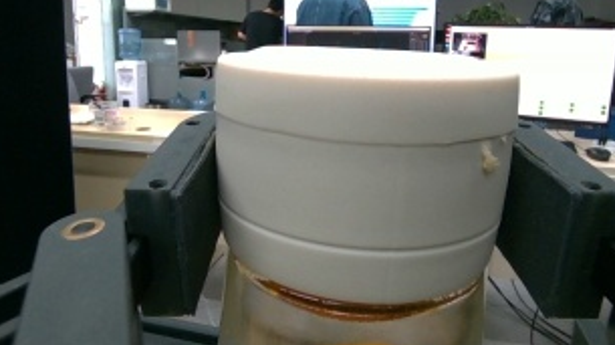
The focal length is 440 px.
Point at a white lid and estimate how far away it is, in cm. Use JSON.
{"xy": [367, 162], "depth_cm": 6.1}
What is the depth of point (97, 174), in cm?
171.9
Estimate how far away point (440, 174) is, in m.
0.063
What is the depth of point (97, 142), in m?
1.626
